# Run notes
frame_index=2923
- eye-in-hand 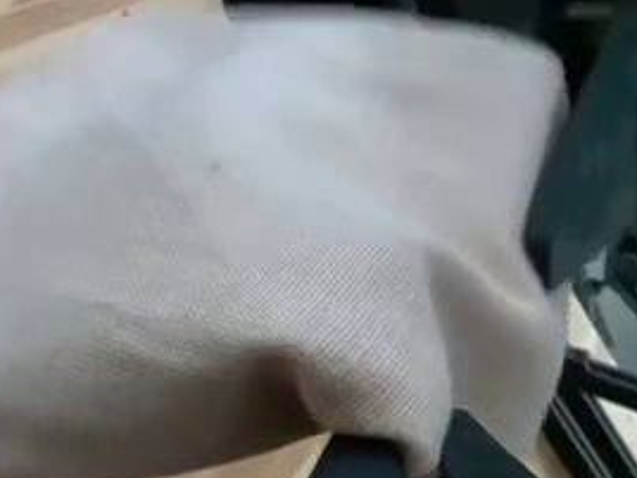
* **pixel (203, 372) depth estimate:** 0.095 m
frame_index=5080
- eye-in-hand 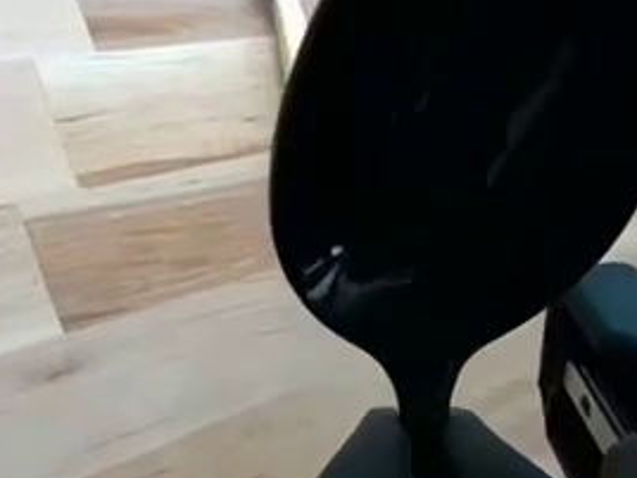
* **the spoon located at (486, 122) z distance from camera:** 0.097 m
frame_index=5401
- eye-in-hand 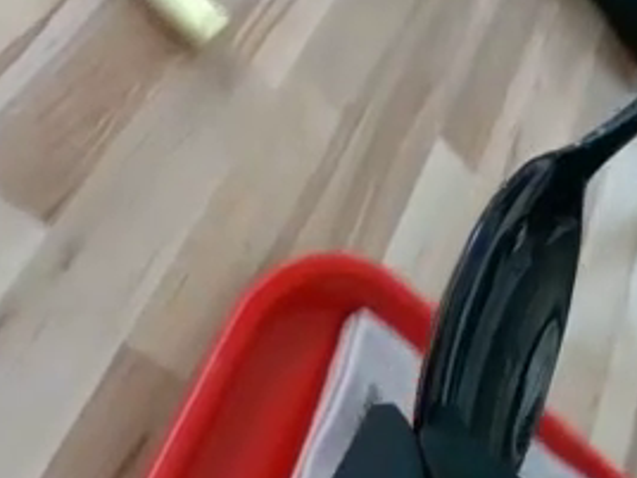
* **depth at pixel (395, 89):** 0.413 m
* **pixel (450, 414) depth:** 0.107 m
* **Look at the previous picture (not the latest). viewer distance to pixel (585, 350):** 0.181 m
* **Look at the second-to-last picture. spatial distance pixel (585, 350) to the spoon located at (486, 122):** 0.103 m
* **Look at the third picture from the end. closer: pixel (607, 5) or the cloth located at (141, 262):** the cloth located at (141, 262)
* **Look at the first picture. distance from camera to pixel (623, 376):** 0.577 m
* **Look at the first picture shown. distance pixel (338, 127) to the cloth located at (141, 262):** 0.040 m
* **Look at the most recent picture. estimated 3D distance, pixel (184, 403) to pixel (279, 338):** 0.062 m
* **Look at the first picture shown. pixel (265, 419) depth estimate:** 0.098 m
